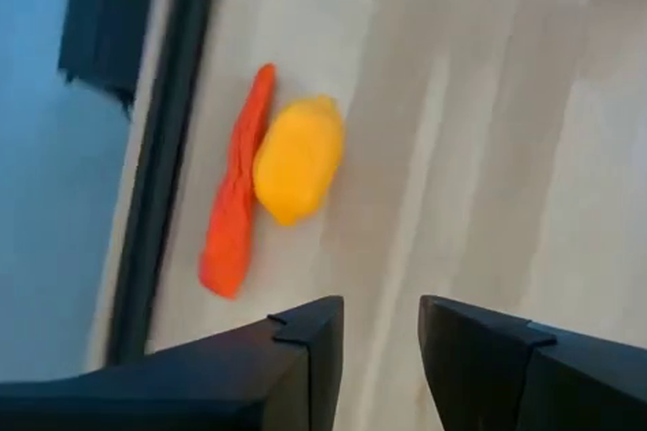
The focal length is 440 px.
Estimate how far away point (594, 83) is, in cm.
29.2
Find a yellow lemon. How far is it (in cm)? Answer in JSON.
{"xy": [299, 155], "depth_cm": 25.0}
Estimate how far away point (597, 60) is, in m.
0.292
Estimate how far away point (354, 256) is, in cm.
29.2
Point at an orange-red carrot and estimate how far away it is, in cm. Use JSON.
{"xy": [223, 254], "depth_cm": 26.3}
